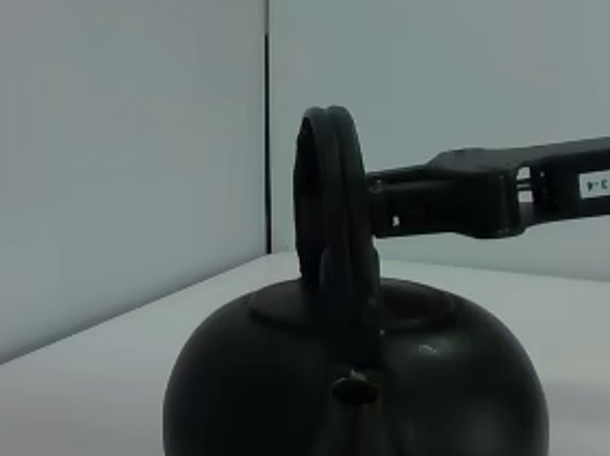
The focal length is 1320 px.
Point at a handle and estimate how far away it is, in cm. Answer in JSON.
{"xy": [335, 194], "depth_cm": 41.1}
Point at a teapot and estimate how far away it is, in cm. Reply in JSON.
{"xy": [361, 450], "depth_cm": 39.7}
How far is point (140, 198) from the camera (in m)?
0.817
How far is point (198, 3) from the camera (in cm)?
85.4
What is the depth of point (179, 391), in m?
0.450
